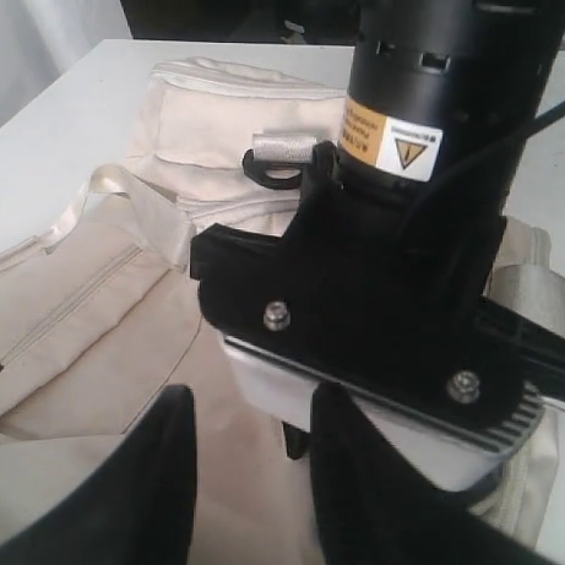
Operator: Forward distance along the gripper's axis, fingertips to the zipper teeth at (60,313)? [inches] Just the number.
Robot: 13
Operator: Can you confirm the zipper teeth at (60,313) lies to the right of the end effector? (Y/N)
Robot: N
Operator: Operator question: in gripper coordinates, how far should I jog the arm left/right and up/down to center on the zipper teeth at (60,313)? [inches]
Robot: left by 6, then down by 5
